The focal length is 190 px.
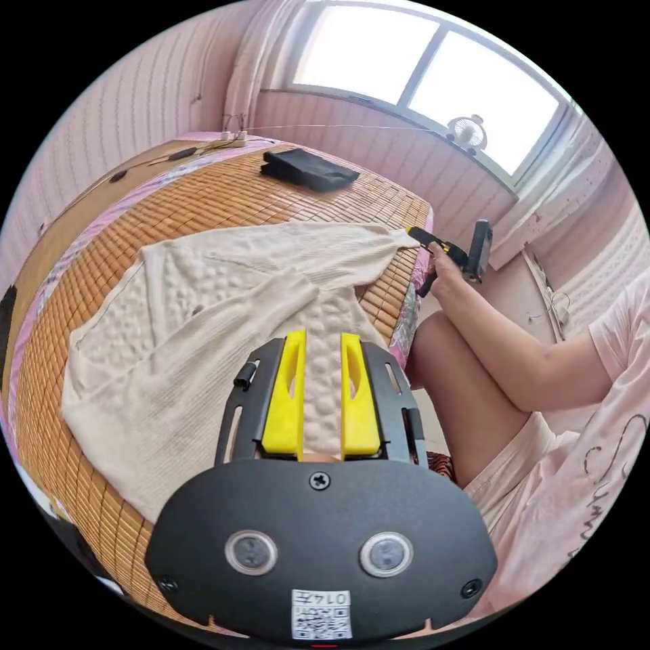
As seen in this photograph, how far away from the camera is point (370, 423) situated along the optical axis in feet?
0.23

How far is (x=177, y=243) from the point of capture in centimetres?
31.8

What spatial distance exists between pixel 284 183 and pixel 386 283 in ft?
1.65

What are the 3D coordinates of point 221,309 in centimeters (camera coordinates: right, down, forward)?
(-17.0, -3.6, 27.4)

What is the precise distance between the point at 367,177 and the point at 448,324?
81.6 cm

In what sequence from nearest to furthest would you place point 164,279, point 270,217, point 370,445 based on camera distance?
point 370,445
point 164,279
point 270,217

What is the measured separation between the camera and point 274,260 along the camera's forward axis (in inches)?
14.06

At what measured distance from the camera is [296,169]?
1.624 ft

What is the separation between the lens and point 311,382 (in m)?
0.25

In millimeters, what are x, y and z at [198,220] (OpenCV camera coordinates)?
(-333, -287, 372)

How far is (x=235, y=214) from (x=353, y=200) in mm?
391

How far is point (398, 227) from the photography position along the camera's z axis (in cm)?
55.1

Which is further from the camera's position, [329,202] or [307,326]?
[329,202]

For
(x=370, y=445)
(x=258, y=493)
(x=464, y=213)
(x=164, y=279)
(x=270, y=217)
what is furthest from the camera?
(x=464, y=213)

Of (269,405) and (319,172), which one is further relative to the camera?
(319,172)

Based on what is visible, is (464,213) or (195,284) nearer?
(195,284)

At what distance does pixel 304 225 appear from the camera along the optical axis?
1.395 ft

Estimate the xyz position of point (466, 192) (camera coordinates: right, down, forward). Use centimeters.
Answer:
(105.1, -106.5, 98.6)

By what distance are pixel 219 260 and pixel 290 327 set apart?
0.687ft

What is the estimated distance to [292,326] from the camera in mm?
297

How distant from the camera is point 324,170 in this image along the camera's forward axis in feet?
1.78

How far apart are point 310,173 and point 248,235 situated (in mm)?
352

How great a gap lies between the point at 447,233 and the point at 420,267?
1.36 meters
